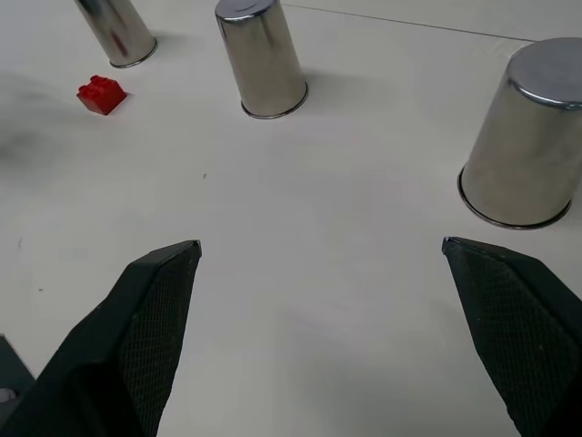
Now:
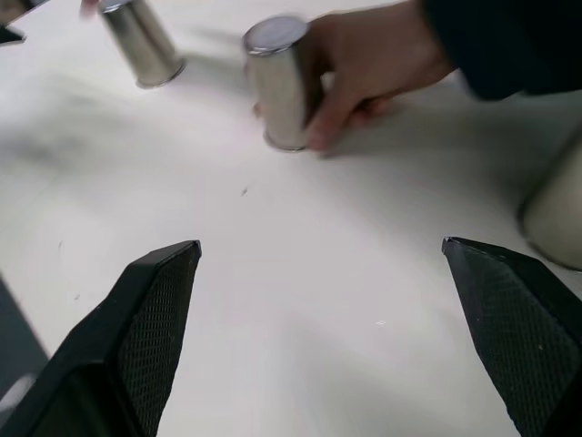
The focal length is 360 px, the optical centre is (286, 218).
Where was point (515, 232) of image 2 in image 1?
[458, 199]
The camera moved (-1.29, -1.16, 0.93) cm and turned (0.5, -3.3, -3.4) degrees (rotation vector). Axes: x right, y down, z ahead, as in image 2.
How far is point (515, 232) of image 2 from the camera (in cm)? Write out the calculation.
Same point in image 1: (458, 199)
Lens distortion: small
With the camera's turn undone = (458, 199) rotated by (-0.5, 3.3, 3.4) degrees = (485, 213)
Shift in x = 485 − 515 = -30 px
Pixels from centre = 485 − 286 = 199 px
Depth = (focal length × move right − pixels from centre × move ahead) / shift = (360 × (-1.29) − 199 × 0.93) / (-30) = (-464.4 − 185.07) / (-30) = -649.47 / (-30) = 21.6 cm
